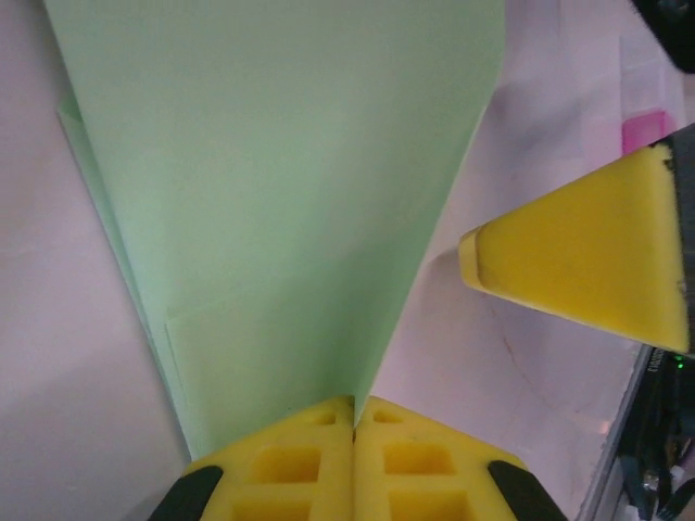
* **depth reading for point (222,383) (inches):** 3.4
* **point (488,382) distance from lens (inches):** 6.2
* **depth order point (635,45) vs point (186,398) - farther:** point (635,45)
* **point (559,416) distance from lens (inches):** 8.1
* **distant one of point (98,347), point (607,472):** point (607,472)
